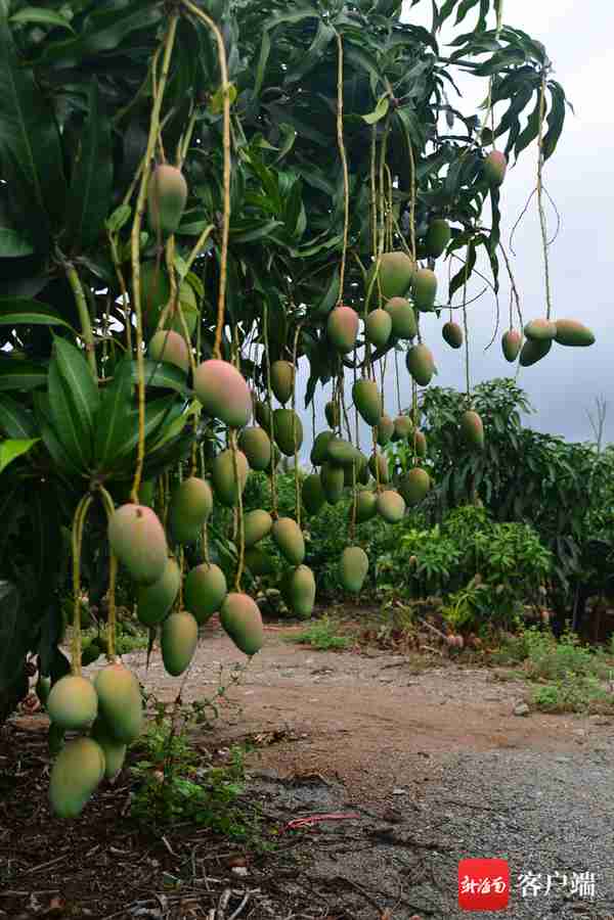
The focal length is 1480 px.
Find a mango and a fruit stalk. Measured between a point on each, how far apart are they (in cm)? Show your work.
Mango: pixel (75, 776), depth ≈ 183.7 cm
Fruit stalk: pixel (135, 247), depth ≈ 177.4 cm
Offset across the image ≈ 65.1 cm
Depth offset = 183.7 - 177.4 = 6.3 cm
Straight-line distance = sqrt(offset across the image^2 + depth offset^2) = sqrt(65.1^2 + 6.3^2) = 65.4 cm
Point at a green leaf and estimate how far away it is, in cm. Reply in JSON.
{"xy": [90, 177], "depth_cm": 211.5}
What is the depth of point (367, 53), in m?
2.67
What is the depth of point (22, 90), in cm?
209.2
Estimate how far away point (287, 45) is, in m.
2.80
